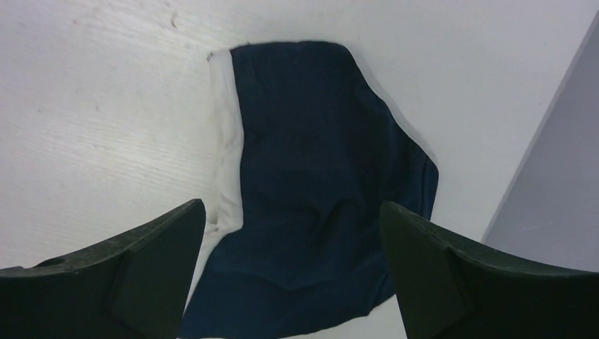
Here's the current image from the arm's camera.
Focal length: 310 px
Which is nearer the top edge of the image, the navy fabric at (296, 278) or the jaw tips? the jaw tips
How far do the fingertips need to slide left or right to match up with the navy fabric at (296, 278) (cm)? right: 0.2 centimetres
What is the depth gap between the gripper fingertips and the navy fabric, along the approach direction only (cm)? 1.8 centimetres
